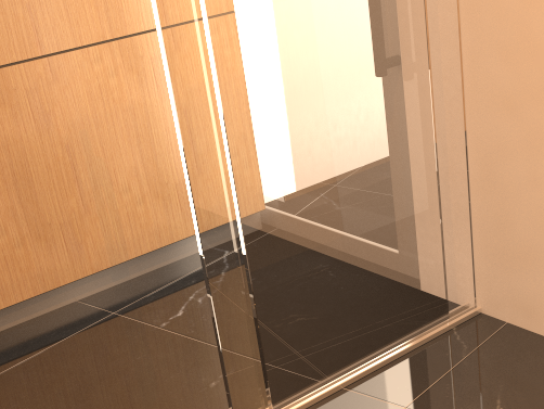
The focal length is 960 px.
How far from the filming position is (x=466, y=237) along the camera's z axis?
3.10m

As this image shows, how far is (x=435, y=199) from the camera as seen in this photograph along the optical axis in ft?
9.75

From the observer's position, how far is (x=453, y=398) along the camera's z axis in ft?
8.96

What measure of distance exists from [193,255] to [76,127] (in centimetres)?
77

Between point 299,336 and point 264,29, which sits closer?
point 264,29

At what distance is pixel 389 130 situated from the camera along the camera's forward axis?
2.80 meters

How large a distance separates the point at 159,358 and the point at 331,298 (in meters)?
0.74

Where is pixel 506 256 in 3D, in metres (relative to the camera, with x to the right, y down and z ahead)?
(0.75, 0.16, 3.02)

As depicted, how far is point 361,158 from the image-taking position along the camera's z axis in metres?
2.75

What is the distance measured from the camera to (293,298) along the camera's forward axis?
270 cm

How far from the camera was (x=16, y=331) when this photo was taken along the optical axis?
11.8 ft

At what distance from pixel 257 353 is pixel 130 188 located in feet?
4.14

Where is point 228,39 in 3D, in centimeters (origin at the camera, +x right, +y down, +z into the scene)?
(-10, -40, 241)

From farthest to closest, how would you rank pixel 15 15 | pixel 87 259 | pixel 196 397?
pixel 87 259 → pixel 15 15 → pixel 196 397

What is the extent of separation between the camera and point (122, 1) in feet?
11.8

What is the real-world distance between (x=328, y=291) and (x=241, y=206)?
0.43m

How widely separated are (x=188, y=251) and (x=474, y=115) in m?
1.52

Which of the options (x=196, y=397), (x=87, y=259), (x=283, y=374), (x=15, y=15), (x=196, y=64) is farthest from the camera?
(x=87, y=259)

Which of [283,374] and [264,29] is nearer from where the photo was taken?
[264,29]

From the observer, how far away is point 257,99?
2.50 metres

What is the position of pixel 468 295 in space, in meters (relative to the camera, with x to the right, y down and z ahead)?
(0.66, 0.30, 3.16)

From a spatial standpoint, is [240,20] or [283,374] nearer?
[240,20]

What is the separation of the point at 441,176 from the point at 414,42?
0.43 meters
